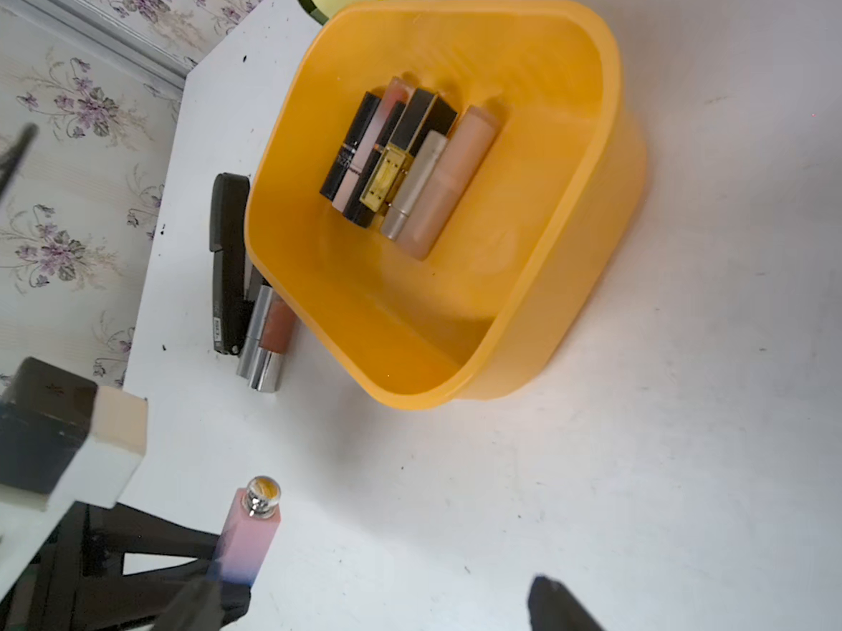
If this picture were rotated 90 degrees counterclockwise, which of the black lipstick at (341, 165) or the silver cap at (269, 341) would be further left? Answer in JSON.
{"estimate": "the black lipstick"}

If you stood in front of the camera, facing it, which way, right or left, would you turn your head to look straight at the orange-yellow storage box at (567, 321)? Answer in JSON.
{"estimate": "left"}

When packing items in order from the camera's right side to its left side, would the gripper be packed after the silver cap at (269, 341)? Answer in JSON.
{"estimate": "no"}

